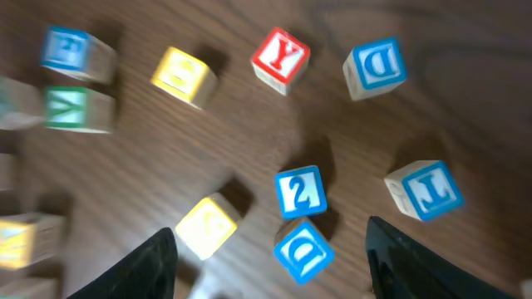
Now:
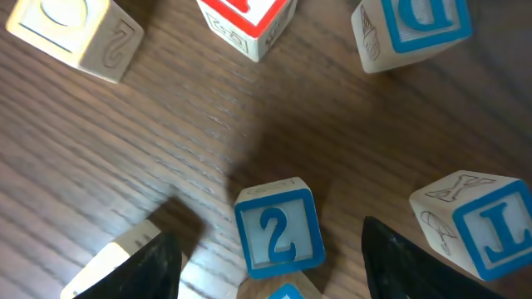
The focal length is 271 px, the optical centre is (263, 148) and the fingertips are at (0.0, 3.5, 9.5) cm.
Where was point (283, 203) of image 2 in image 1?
[302, 174]
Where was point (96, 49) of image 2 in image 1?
[198, 91]
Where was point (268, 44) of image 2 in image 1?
[292, 85]
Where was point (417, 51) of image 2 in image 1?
[378, 88]
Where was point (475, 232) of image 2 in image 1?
[415, 190]
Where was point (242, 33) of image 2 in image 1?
[277, 80]
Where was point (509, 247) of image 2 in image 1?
[437, 199]
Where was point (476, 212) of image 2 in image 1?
[415, 179]
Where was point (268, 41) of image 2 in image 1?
[292, 83]
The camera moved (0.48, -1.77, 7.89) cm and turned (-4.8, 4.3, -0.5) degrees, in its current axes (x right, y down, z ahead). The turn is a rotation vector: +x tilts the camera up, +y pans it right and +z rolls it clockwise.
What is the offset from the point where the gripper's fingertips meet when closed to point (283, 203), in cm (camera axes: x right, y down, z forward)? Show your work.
Same point in image 1: (302, 174)
Lens distortion: small
With the camera's turn undone = (302, 174) rotated by (4.8, -4.3, 0.5) degrees = (281, 151)
Parallax in y = 151 - 203 = -52 px
Pixels from centre = 151 - 148 = 3 px
Depth = (focal length * move down - pixels from centre * move ahead) / parallax = (271 * (-1.77) - 3 * 7.89) / (-52) = (-479.67 - 23.67) / (-52) = -503.34 / (-52) = 9.7 cm
Right of the camera = (x - centre x) * depth / focal length = (283 - 263) * 9.7 / 271 = 0.7 cm
Down from the camera = (y - centre y) * depth / focal length = (203 - 148) * 9.7 / 271 = 2.0 cm
Offset = (right, down, depth) - fingertips = (0.7, 2.0, 9.7) - (0.0, 3.5, 9.5) = (0.7, -1.5, 0.2) cm
Is that point where the fingertips would close? maybe
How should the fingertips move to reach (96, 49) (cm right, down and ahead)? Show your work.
Same point in image 1: (198, 91)
Lens distortion: small
With the camera's turn undone = (198, 91) rotated by (4.8, -4.3, 0.5) degrees = (175, 65)
Parallax in x = 175 - 96 = 79 px
Pixels from centre = 175 - 263 = -88 px
Depth = (focal length * move right - pixels from centre * move ahead) / parallax = (271 * 0.48 - (-88) * 7.89) / 79 = (130.08 - (-694.32)) / 79 = 824.4 / 79 = 10.4 cm
Right of the camera = (x - centre x) * depth / focal length = (96 - 263) * 10.4 / 271 = -6.4 cm
Down from the camera = (y - centre y) * depth / focal length = (49 - 148) * 10.4 / 271 = -3.8 cm
Offset = (right, down, depth) - fingertips = (-6.4, -3.8, 10.4) - (0.0, 3.5, 9.5) = (-6.4, -7.3, 0.9) cm
Is that point where the fingertips would close? no
